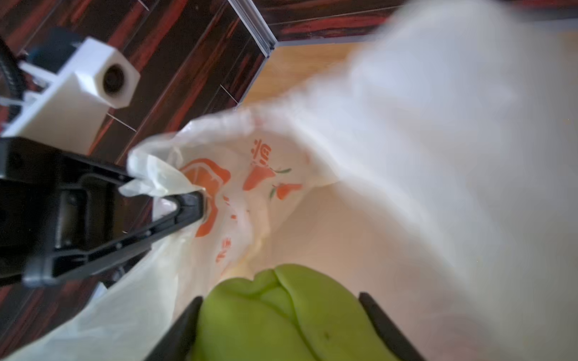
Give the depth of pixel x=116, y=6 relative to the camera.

46.6 cm

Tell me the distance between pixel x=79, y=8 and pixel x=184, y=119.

28.4 cm

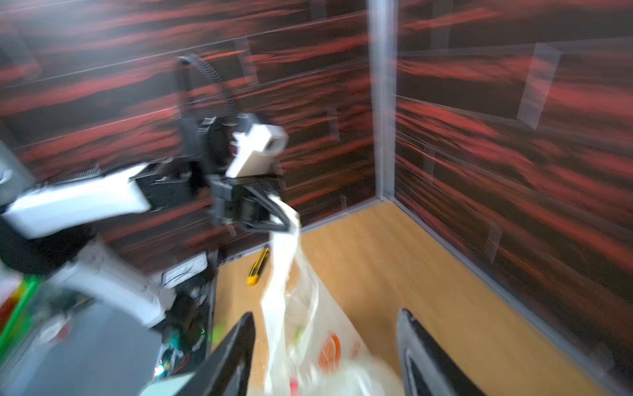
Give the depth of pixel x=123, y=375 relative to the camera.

54.3 cm

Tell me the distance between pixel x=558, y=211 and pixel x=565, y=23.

27.5 cm

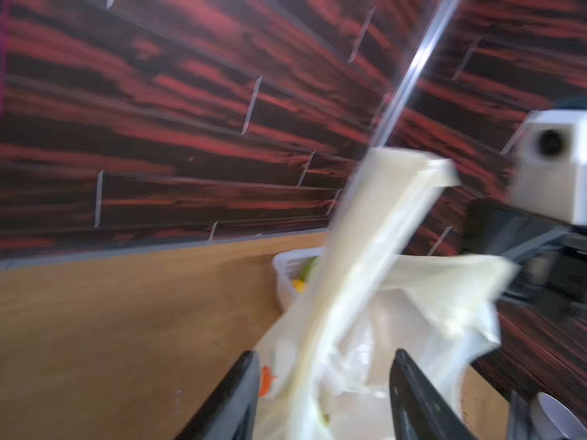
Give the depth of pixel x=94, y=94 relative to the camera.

39.3 cm

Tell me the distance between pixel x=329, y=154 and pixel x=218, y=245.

40.6 cm

